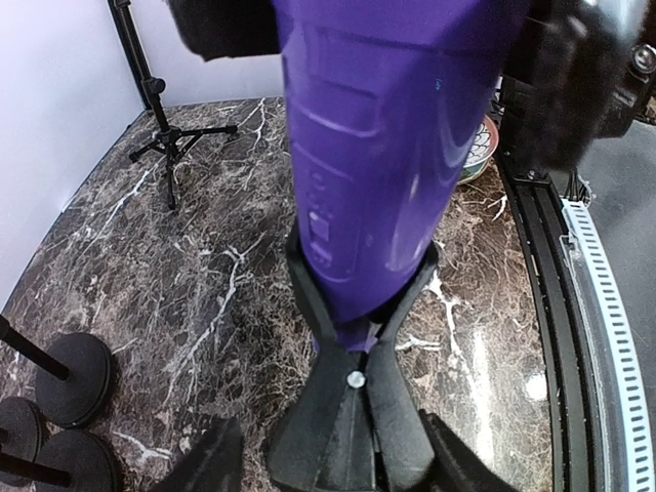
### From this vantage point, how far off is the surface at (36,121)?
0.437 m.

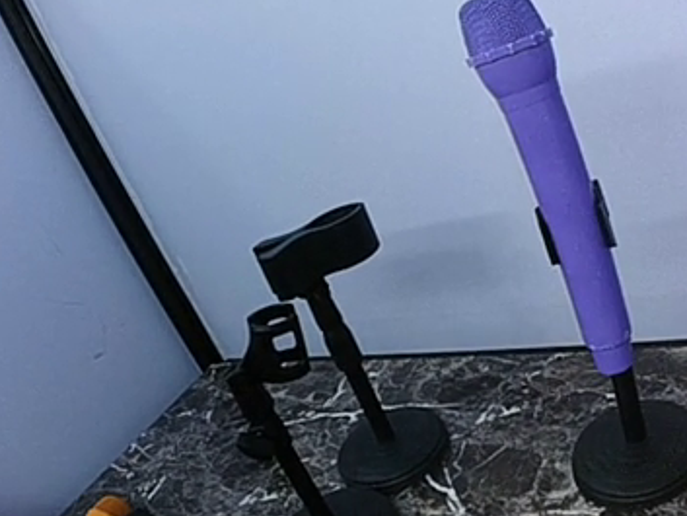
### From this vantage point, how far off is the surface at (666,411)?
0.483 m.

